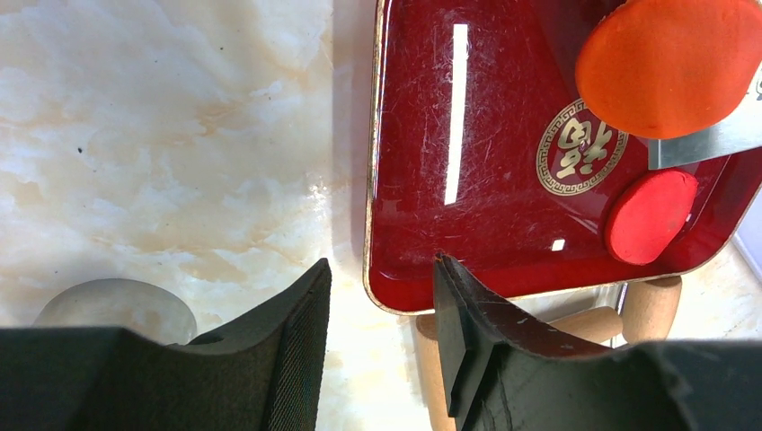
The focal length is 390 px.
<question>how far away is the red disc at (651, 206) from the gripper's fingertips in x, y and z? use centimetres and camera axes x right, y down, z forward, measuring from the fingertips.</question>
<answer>15.9, -2.4, 8.1</answer>
